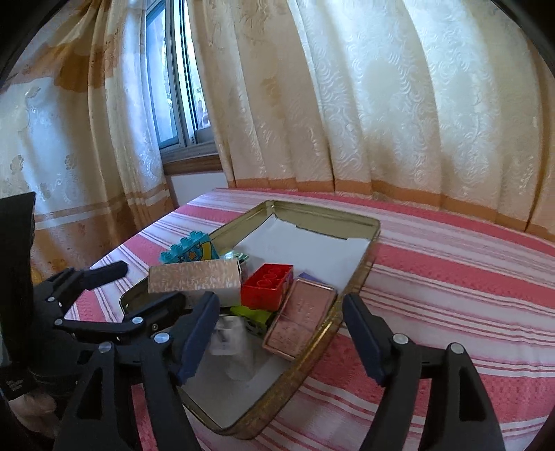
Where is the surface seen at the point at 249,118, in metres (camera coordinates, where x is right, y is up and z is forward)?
(-0.074, 0.296, 0.461)

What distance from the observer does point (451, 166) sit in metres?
0.304

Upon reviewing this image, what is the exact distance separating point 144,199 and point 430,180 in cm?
101.8

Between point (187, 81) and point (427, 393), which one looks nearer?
point (427, 393)

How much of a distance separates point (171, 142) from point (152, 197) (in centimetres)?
28.1

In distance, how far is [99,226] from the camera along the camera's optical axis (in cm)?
83.2

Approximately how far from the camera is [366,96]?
0.344 metres

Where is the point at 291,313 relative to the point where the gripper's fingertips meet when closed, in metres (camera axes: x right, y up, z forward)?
(0.008, -0.026, 0.043)

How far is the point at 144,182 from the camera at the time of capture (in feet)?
2.478

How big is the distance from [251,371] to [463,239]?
0.378 metres

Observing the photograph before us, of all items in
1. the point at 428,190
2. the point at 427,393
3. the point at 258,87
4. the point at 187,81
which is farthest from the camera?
the point at 187,81

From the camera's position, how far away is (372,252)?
0.234 meters

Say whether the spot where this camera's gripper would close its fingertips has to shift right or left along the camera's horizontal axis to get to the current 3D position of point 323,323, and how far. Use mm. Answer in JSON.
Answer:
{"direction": "right", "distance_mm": 31}

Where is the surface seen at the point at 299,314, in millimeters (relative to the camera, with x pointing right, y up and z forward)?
(16, -63, 171)

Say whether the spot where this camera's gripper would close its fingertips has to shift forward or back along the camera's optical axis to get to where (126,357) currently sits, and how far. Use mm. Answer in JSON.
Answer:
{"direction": "back", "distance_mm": 71}

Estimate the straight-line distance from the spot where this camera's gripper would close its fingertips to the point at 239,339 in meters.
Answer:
0.048

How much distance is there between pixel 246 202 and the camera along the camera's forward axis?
510 mm

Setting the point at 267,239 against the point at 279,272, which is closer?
the point at 279,272

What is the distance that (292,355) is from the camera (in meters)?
0.152

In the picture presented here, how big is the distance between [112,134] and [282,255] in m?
1.072

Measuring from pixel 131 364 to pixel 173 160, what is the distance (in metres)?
0.939

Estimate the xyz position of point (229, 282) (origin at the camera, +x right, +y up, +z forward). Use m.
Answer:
(-0.039, -0.033, 0.157)

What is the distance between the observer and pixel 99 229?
0.837 metres

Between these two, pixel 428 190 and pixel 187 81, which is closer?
pixel 428 190

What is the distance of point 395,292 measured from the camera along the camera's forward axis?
21.7cm

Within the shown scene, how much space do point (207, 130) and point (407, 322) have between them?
35.89 inches

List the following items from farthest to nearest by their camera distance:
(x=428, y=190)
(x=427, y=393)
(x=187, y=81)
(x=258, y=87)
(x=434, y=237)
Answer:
(x=187, y=81), (x=258, y=87), (x=428, y=190), (x=434, y=237), (x=427, y=393)
